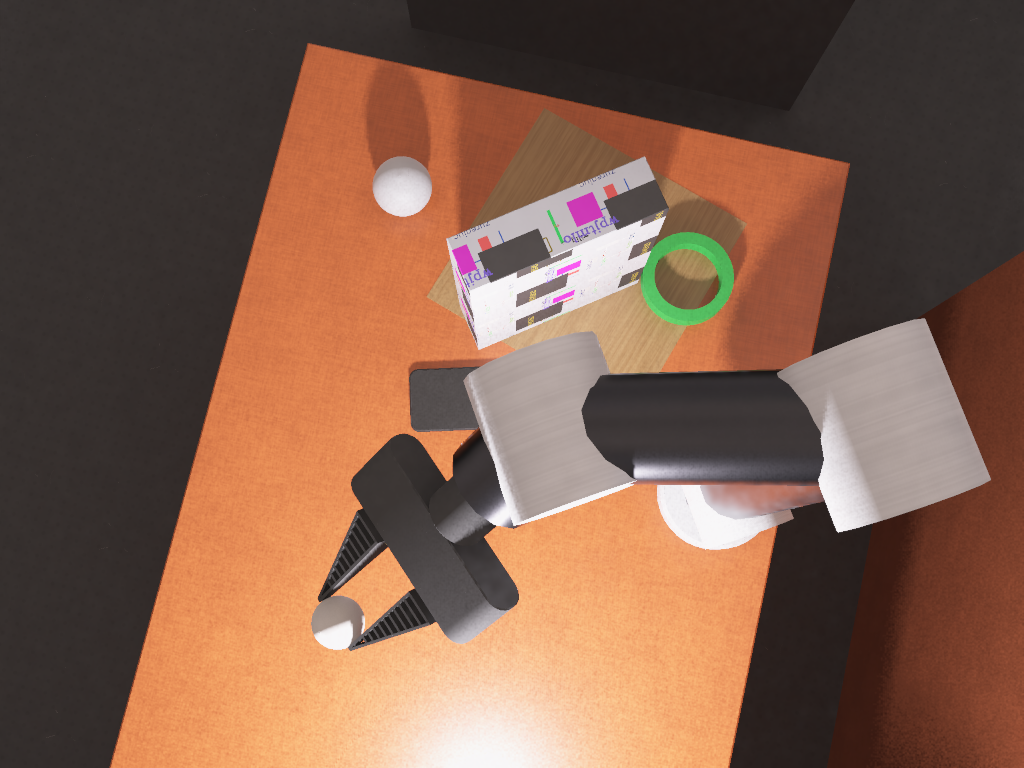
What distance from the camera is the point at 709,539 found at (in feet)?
3.990

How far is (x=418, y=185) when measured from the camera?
4.437 feet

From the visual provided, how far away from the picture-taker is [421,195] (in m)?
1.359

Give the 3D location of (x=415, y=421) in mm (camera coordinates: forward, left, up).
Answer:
(1364, 107, -42)

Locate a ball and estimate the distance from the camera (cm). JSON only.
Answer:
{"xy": [402, 186], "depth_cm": 134.6}

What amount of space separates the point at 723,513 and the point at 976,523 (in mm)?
528

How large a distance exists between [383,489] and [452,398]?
18.50 inches

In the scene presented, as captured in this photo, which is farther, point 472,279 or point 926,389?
point 472,279

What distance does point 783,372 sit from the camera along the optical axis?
2.438 feet

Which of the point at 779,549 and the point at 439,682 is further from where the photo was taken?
the point at 779,549

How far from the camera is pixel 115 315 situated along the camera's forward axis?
80.97 inches

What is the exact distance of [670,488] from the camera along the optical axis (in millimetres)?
1325

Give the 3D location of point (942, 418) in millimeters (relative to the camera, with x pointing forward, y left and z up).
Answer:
(706, -248, -20)

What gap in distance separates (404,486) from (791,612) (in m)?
1.248

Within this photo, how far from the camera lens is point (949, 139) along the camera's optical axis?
2101mm

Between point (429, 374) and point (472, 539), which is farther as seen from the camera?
point (429, 374)

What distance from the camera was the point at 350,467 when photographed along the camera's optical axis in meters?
1.364

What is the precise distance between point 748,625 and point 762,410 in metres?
0.658
